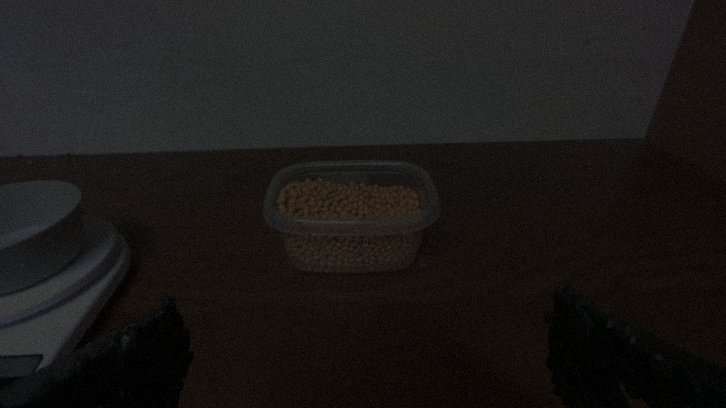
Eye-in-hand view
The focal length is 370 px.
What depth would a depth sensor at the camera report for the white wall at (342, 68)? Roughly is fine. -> ~55 cm
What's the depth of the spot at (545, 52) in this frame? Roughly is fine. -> ~56 cm
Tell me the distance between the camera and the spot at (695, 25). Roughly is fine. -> ~54 cm
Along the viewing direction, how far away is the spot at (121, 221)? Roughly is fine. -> ~43 cm
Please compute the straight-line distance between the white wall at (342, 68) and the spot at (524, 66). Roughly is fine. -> ~28 cm
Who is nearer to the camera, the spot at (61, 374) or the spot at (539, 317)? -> the spot at (61, 374)
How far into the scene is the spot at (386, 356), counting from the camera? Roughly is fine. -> ~28 cm
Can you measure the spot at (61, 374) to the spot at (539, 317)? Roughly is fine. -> ~32 cm
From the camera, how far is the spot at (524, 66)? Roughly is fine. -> ~57 cm
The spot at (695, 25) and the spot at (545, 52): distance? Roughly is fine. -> ~22 cm
